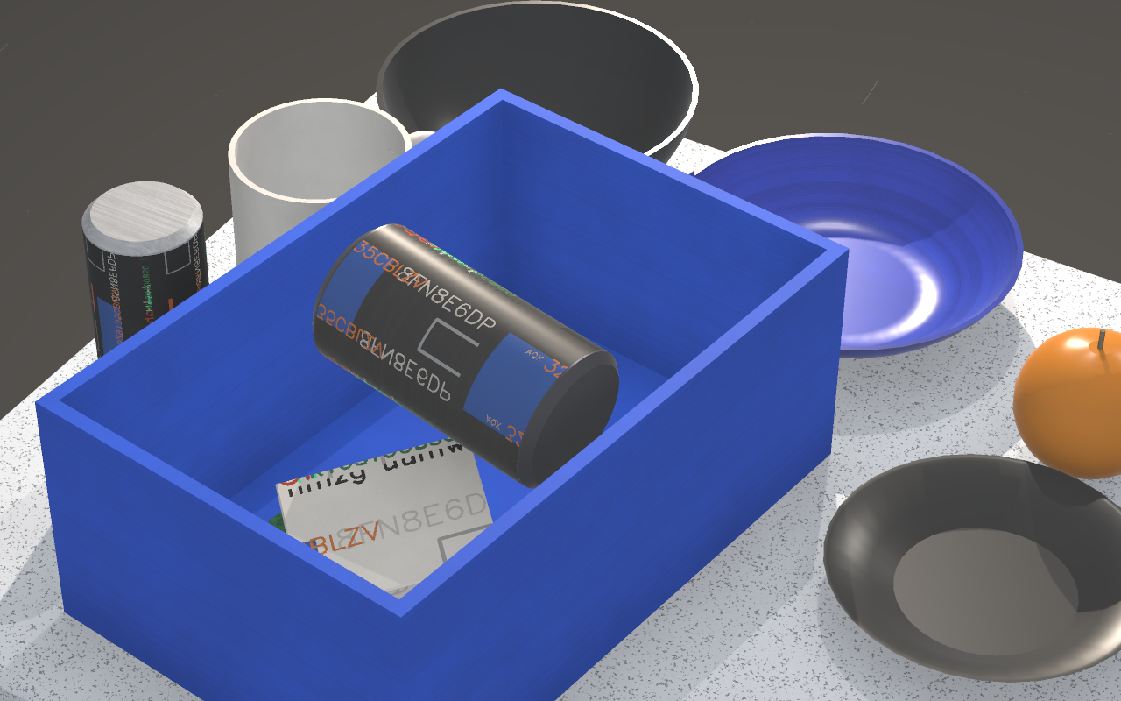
Which is the closer of the two, the bowl @ (892, 230) or the plate @ (981, 567)?

plate

Give me the range from the camera to pixel (626, 396). Report lengths in metres. A rough figure will do. Just the number.

1.4

Is the camera more than 2 metres away from the can @ (464, 353)?

no

Estimate how far from the lens pixel (440, 64) is. Report lengths in metres. A rough figure will do. Just the number.

1.5

